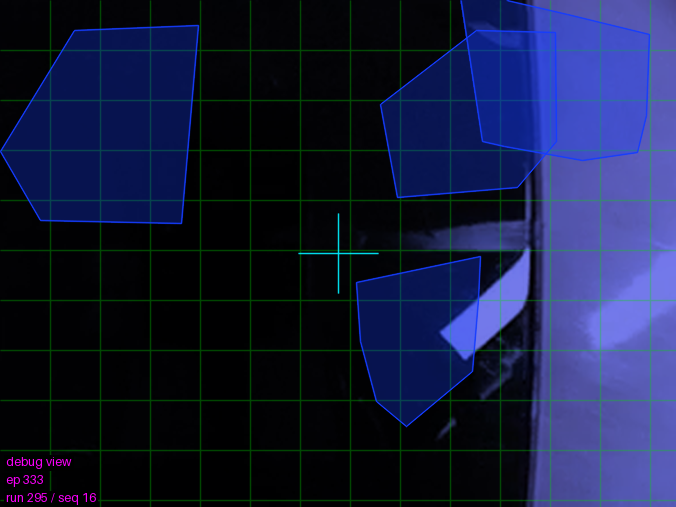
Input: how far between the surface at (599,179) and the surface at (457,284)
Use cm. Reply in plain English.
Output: The segment joining the surface at (599,179) and the surface at (457,284) has a length of 2.3 cm.
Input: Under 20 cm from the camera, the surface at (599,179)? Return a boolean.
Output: True
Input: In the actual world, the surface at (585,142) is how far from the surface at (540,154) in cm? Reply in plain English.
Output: The real-world distance between the surface at (585,142) and the surface at (540,154) is approximately 1.1 cm.
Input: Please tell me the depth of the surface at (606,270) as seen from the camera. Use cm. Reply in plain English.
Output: Seen from the camera, the surface at (606,270) lies at a depth of 9.1 cm.
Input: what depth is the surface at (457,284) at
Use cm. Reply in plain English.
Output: The camera's distance to the surface at (457,284) comes out to 8.1 cm.
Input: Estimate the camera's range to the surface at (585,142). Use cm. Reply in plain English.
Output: The camera's distance to the surface at (585,142) comes out to 8.9 cm.
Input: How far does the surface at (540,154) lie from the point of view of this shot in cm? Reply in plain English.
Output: Relative to the camera, the surface at (540,154) sits at a depth of 8.1 cm.
